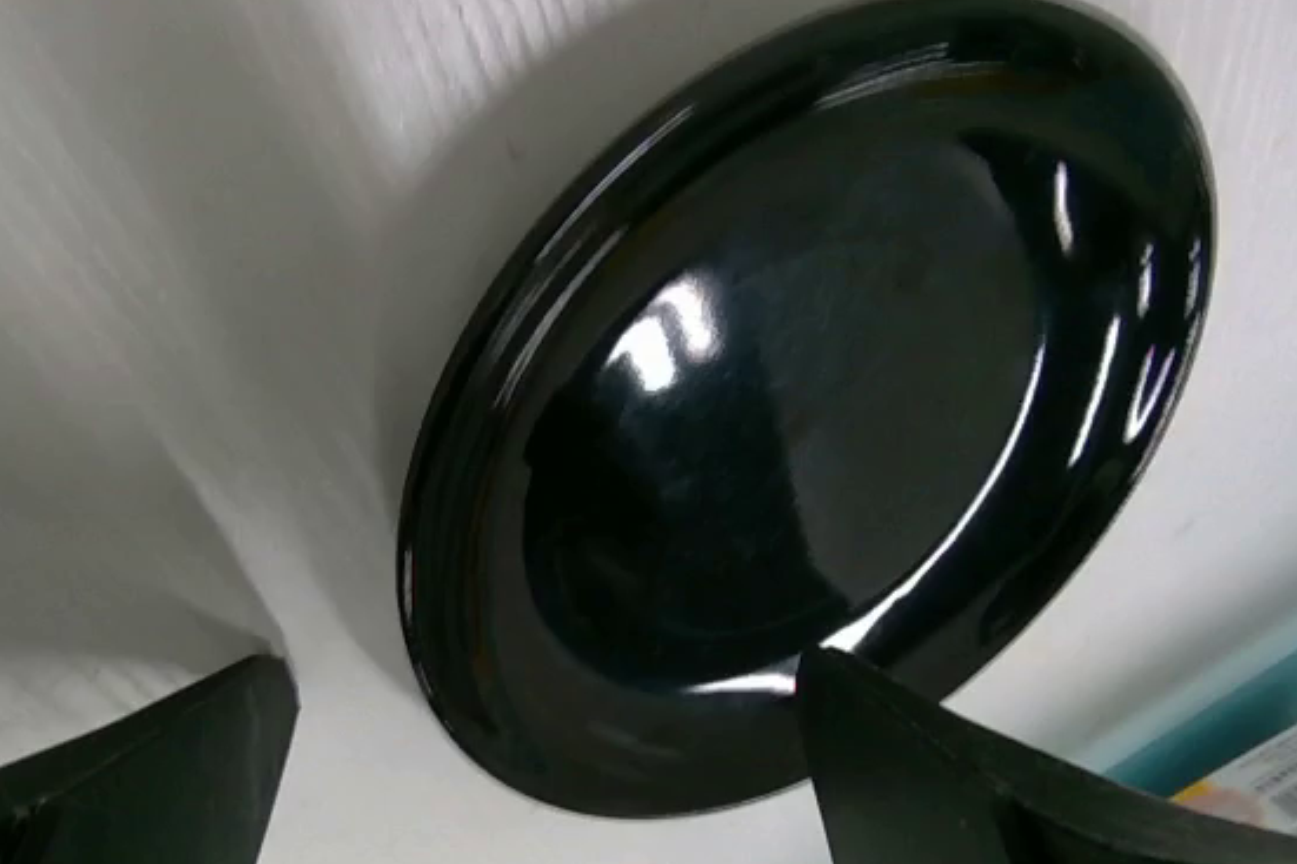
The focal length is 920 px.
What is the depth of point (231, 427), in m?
0.12
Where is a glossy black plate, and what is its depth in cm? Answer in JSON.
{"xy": [827, 373], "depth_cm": 14.7}
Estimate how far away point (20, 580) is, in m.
0.12
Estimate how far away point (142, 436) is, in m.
0.12
